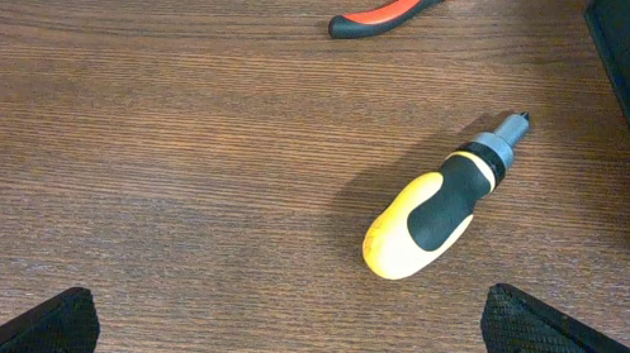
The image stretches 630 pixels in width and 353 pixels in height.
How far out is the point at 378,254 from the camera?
164 mm

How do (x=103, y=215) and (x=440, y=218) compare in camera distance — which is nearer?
(x=440, y=218)

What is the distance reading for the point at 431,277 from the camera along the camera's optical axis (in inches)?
7.36

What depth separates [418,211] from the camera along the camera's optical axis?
0.549 ft

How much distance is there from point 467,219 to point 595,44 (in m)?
0.16

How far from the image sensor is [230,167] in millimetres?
209

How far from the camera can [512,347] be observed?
8.8cm

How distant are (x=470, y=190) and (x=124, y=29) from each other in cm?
22.3

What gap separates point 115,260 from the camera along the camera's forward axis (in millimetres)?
187

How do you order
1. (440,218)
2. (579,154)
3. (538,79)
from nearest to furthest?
(440,218), (579,154), (538,79)

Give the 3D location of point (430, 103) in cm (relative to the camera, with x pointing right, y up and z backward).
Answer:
(6.3, 4.0, -22.8)

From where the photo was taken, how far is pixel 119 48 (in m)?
0.24

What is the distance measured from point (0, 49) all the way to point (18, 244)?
0.14 meters

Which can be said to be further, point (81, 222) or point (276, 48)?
point (276, 48)

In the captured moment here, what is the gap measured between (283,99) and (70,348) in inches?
6.64

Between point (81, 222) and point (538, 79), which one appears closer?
point (81, 222)

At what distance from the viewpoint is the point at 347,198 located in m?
0.20

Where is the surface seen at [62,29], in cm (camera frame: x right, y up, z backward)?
(-16.2, 9.4, -25.0)

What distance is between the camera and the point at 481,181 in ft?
0.60

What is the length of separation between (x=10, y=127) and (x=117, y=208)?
0.281 feet

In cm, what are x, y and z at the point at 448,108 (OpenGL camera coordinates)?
(7.2, 3.7, -22.7)

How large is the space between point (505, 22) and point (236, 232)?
0.21 meters

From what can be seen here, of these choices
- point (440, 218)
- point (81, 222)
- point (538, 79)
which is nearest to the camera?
point (440, 218)
